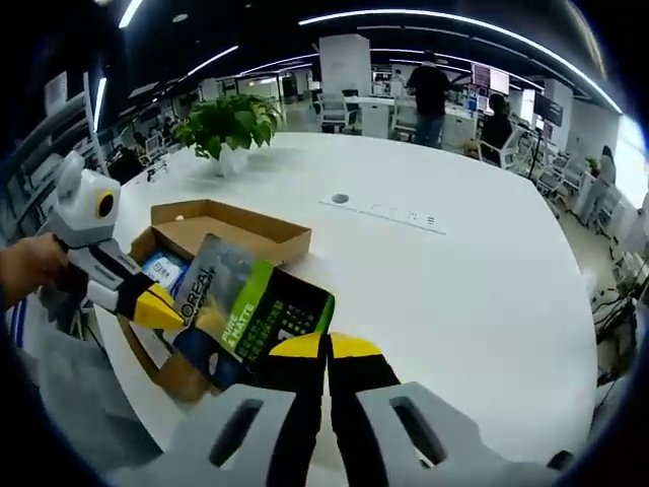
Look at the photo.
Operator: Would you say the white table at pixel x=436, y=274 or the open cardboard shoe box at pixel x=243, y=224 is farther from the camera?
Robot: open cardboard shoe box
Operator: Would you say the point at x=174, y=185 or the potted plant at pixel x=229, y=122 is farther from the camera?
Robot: point at x=174, y=185
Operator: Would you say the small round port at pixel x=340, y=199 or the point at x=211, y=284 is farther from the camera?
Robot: small round port at pixel x=340, y=199
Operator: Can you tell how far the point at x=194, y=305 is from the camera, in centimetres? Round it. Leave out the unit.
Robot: 15
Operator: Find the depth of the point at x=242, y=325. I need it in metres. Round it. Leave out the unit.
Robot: 0.14
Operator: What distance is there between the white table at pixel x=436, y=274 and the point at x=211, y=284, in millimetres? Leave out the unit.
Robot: 315
